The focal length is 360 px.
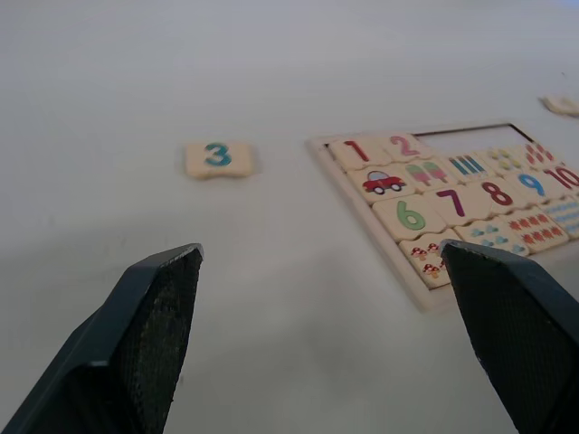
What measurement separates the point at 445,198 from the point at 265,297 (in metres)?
0.127

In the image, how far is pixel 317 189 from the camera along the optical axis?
7.80 inches

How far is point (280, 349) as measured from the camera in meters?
0.133

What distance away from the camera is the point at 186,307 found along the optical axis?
0.089m

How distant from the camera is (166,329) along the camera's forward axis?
74 millimetres

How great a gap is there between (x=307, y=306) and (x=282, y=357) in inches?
0.95

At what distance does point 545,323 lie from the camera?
62 millimetres

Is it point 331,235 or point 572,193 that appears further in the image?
point 572,193

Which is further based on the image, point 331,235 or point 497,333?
point 331,235

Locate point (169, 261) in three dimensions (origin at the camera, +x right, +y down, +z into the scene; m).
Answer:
(-0.026, 0.010, 0.079)

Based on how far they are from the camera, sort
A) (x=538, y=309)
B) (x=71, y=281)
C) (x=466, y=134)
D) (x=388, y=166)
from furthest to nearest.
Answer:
1. (x=466, y=134)
2. (x=388, y=166)
3. (x=71, y=281)
4. (x=538, y=309)

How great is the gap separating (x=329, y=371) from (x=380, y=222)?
84mm

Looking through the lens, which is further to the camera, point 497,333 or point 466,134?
point 466,134

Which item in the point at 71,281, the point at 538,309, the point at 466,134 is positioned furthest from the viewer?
the point at 466,134

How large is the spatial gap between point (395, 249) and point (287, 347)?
7.7cm

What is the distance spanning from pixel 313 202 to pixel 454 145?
13.3 cm

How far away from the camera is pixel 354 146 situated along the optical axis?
0.737 feet

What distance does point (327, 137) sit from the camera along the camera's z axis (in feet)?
0.762

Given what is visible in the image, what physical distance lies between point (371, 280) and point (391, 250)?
2.3 cm

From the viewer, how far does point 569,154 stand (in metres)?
0.285

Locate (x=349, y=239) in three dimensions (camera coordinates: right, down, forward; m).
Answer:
(0.031, 0.011, 0.178)

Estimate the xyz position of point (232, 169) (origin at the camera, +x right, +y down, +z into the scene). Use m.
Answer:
(-0.030, -0.026, 0.194)

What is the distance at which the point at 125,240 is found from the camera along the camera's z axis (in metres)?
0.152
